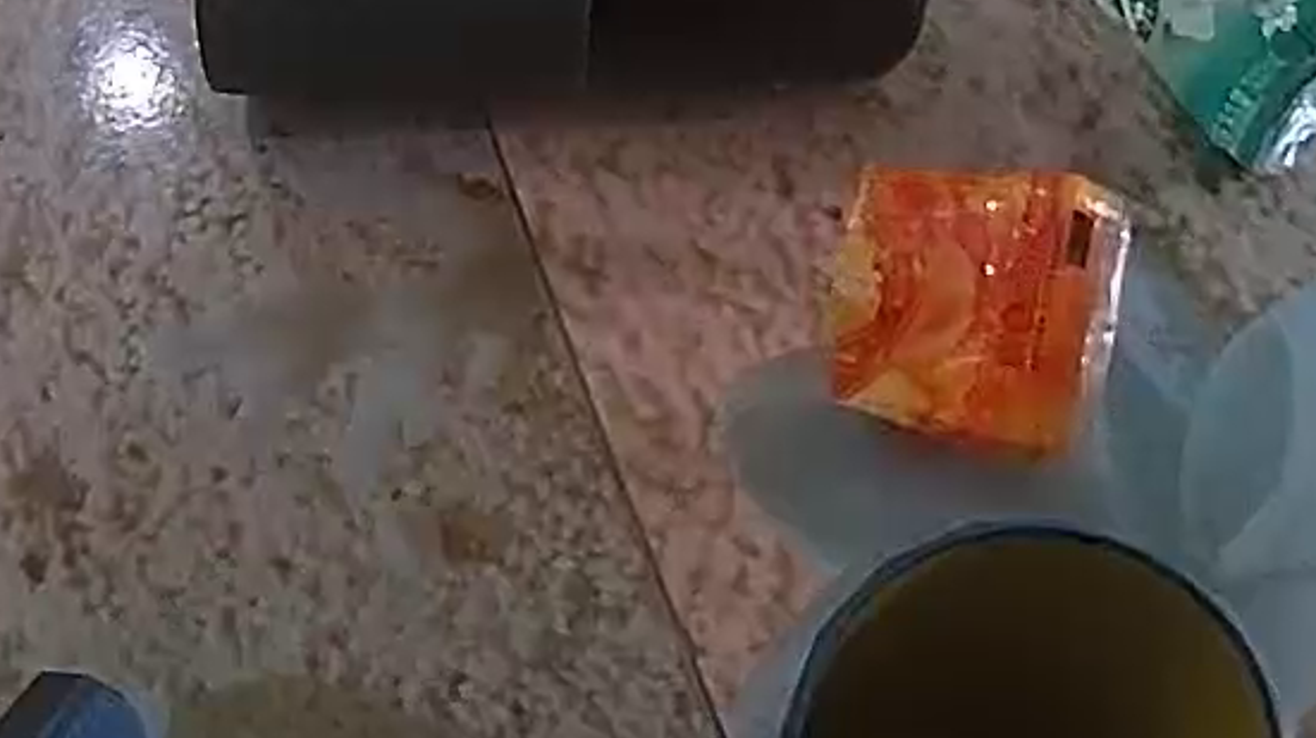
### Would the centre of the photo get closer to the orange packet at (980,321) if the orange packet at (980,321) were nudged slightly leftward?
yes

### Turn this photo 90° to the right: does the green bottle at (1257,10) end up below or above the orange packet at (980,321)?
below

